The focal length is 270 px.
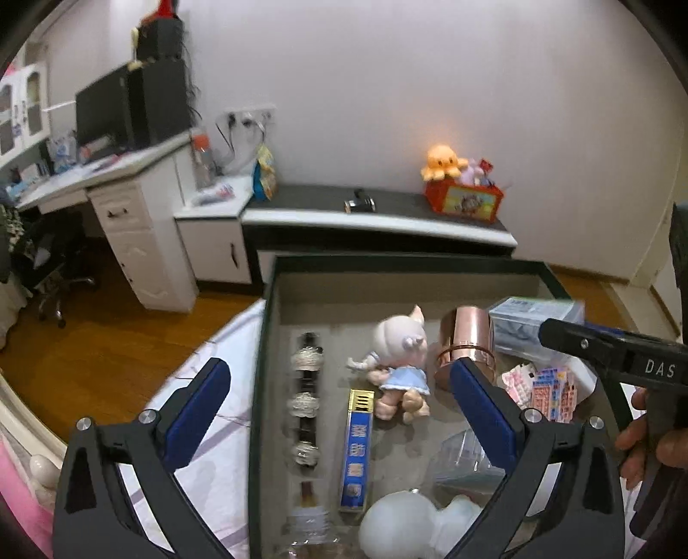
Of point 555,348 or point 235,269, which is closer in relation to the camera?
point 555,348

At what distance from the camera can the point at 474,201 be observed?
102.6cm

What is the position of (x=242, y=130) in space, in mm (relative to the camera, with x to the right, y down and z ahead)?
(-439, -706, 1028)

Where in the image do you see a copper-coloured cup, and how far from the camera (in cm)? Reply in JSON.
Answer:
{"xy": [467, 344], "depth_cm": 16.2}

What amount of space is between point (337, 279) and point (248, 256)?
0.949 metres

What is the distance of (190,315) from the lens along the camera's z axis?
110.9 cm

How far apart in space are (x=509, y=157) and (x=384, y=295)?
136.5 cm

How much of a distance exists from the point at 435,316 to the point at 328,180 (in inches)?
44.48

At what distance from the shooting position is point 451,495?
0.118 meters

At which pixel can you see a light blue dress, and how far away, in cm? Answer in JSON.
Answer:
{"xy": [398, 366], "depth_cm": 16.5}

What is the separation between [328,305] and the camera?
0.742 ft

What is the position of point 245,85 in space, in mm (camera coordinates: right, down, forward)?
(-412, -886, 894)

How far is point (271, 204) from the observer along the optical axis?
1.062m

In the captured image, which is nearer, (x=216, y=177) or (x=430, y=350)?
(x=430, y=350)

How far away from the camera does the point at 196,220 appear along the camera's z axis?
0.934 m

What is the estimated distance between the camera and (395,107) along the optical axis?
0.971 m

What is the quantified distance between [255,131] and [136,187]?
606mm

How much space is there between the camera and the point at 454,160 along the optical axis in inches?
37.70

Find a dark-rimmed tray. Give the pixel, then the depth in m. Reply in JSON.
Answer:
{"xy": [265, 327], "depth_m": 0.162}

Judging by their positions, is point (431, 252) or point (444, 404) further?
point (431, 252)
